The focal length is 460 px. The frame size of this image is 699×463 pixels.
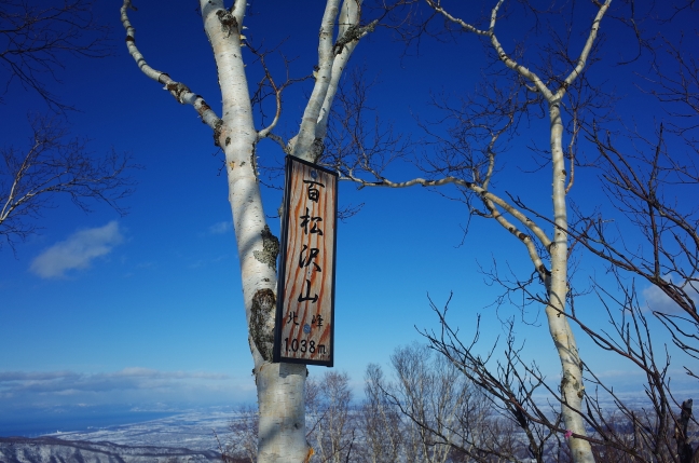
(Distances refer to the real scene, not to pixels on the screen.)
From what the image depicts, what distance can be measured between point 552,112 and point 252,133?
8.91 feet

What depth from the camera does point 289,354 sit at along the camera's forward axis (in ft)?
5.26

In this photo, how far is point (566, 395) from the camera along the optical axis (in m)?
2.94

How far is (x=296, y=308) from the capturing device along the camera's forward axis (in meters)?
1.72

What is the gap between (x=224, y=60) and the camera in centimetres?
224

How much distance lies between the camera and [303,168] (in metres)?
1.97

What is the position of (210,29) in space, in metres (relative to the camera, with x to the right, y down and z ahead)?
(-0.70, -1.01, 2.33)

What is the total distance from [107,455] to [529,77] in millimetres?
63495

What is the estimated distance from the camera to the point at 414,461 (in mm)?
11906

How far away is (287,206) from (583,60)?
10.8 ft

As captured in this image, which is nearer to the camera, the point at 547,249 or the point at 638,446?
the point at 638,446

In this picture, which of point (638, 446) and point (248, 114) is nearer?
point (638, 446)

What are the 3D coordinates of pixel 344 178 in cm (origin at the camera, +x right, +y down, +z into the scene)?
(-5, -51, 445)

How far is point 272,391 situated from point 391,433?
1247 cm

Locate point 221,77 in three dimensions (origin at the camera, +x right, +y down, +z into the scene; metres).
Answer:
(-0.61, -0.74, 2.22)

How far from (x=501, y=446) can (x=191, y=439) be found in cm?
8423

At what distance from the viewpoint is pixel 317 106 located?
225 cm

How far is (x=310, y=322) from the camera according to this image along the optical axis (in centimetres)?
176

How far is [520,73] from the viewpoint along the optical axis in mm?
4027

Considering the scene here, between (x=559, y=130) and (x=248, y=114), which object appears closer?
(x=248, y=114)

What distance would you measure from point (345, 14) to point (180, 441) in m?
79.4

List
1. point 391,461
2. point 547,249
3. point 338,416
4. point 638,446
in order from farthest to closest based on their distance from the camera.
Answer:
1. point 338,416
2. point 391,461
3. point 547,249
4. point 638,446

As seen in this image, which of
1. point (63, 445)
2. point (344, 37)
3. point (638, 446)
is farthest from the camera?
point (63, 445)
